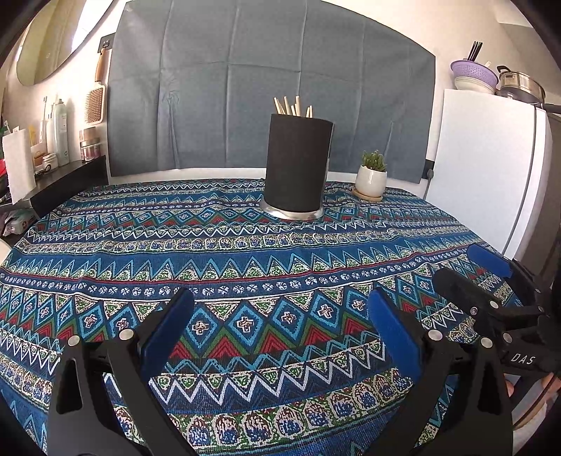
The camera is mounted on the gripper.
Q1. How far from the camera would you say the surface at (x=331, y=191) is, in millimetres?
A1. approx. 512 millimetres

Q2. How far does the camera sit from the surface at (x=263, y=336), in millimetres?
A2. approx. 154 millimetres

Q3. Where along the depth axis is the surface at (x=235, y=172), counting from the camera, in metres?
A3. approx. 0.617 metres

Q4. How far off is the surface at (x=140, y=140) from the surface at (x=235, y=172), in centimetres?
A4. approx. 31.6 centimetres

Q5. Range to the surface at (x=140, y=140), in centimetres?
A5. approx. 49.7 centimetres

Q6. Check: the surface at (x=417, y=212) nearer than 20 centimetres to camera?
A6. no

